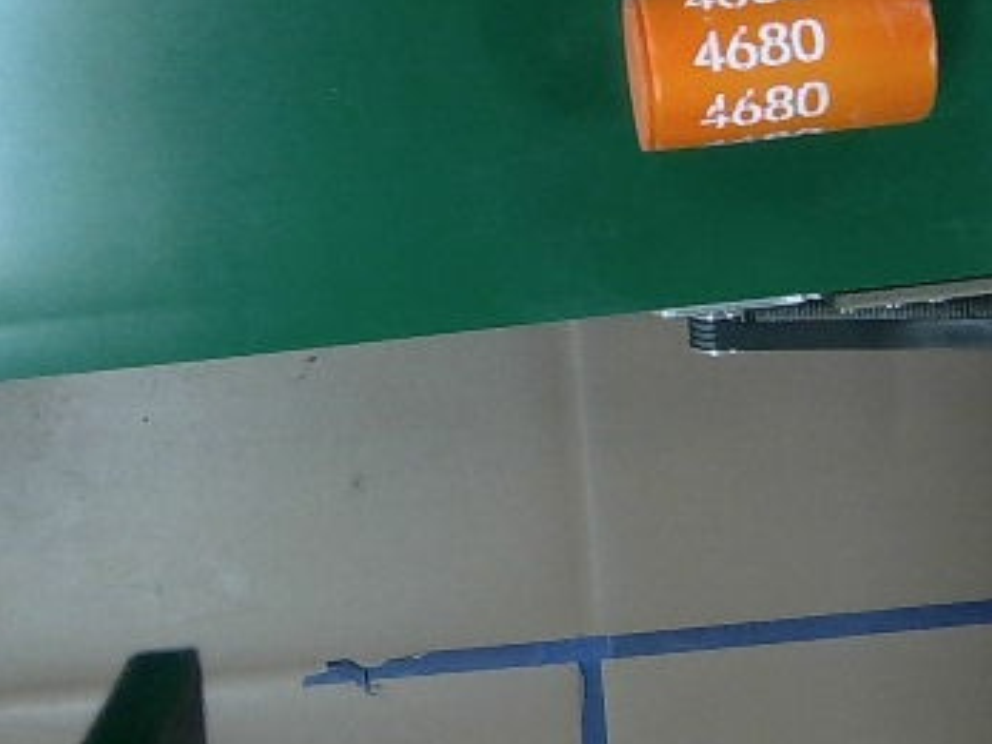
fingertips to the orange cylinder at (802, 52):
Right 7.1 centimetres, up 7.9 centimetres and forward 21.5 centimetres
